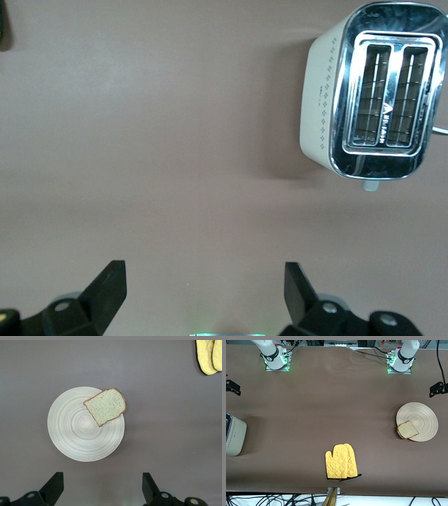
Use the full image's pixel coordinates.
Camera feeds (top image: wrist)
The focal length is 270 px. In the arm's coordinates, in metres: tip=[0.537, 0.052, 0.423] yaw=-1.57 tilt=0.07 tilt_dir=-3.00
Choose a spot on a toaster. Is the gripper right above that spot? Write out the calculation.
Toaster: pixel (374, 90)
Where the gripper would land: (216, 160)
Error right in the image ~ 0.238 m
Error up in the image ~ 0.127 m
Image right, in the arm's axes = (cos(yaw), sin(yaw)) = (cos(-1.57), sin(-1.57)) = (0.001, -1.000)
Image up, in the arm's axes = (-sin(yaw), cos(yaw)) = (1.000, 0.001)
Move = error right * image right + error up * image up = 0.238 * (0.001, -1.000) + 0.127 * (1.000, 0.001) = (0.127, -0.238) m
New position = tip + move = (0.537, 0.052) + (0.127, -0.238) = (0.664, -0.186) m
Length of the move = sqrt(0.127**2 + (-0.238)**2) = 0.270 m
Lined up (within 0.02 m)? 0.270 >= 0.02, so no
